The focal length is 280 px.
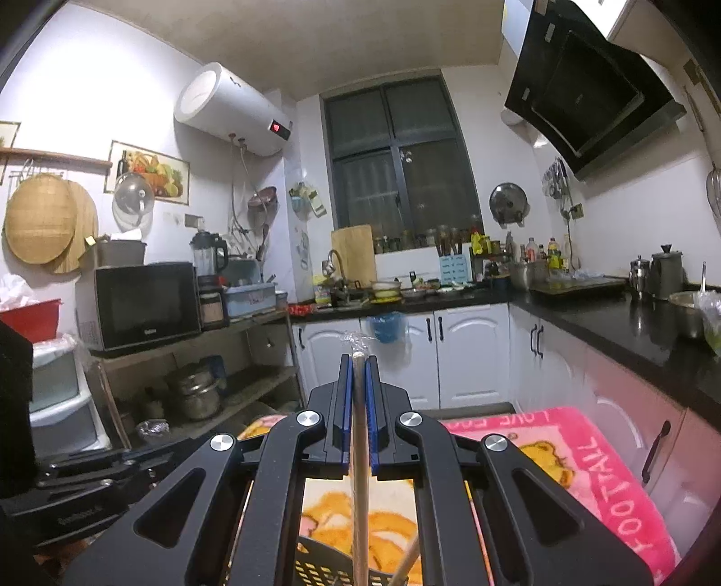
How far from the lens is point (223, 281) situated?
48.24 inches

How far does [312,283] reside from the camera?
216.5 centimetres

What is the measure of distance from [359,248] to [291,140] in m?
1.09

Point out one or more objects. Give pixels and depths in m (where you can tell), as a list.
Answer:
- loose chopstick (406, 564)
- microwave (144, 307): 0.714 m

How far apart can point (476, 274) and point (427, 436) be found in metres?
1.89

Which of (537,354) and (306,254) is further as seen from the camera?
(306,254)

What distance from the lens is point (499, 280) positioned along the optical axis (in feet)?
5.03

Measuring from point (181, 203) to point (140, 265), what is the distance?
78.5 cm

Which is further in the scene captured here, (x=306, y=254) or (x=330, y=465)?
(x=306, y=254)

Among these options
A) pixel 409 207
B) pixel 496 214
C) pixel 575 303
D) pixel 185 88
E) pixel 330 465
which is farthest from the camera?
pixel 409 207

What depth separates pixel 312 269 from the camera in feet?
7.16

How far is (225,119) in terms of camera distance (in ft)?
4.10

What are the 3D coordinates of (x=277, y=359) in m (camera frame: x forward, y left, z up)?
(1.691, 0.515, -0.403)

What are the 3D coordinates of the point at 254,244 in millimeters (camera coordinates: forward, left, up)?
(1906, 754, 376)

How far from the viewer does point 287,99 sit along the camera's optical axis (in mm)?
1970

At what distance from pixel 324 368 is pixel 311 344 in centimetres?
16.4

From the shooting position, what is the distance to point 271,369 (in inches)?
63.19

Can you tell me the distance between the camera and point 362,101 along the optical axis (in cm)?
210.3
